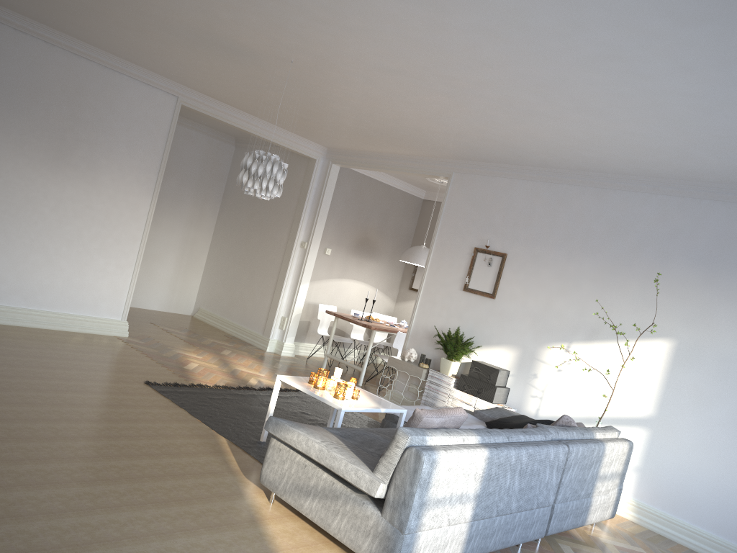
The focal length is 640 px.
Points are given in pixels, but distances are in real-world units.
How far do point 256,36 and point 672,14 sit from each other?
2789mm

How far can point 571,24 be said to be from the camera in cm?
300

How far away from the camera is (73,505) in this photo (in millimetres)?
3001

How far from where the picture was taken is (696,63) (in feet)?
10.1

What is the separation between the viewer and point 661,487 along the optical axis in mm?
5071

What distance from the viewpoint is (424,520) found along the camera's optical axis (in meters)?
2.99

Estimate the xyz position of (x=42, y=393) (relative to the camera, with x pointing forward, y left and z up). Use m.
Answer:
(4.44, 2.27, -0.74)

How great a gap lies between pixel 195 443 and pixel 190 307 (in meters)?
5.79

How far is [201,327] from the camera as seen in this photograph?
891 centimetres

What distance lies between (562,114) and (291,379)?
2659 mm

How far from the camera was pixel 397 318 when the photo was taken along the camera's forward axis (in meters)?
9.99

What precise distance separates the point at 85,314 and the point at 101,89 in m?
2.29

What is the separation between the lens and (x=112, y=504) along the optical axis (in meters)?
3.11

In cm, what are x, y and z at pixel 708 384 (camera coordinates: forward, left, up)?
(496, -264, -76)

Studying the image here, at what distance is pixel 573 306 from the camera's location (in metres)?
5.81

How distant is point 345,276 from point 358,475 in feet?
20.4

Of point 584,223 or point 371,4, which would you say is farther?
point 584,223

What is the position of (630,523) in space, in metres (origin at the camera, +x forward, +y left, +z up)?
(5.09, -2.09, -1.89)

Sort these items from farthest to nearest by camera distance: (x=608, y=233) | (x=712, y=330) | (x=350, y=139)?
1. (x=350, y=139)
2. (x=608, y=233)
3. (x=712, y=330)

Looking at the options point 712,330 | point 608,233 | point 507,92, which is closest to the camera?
point 507,92

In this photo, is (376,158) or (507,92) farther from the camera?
(376,158)

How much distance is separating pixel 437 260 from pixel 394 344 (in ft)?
4.04

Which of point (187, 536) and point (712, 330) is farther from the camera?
point (712, 330)
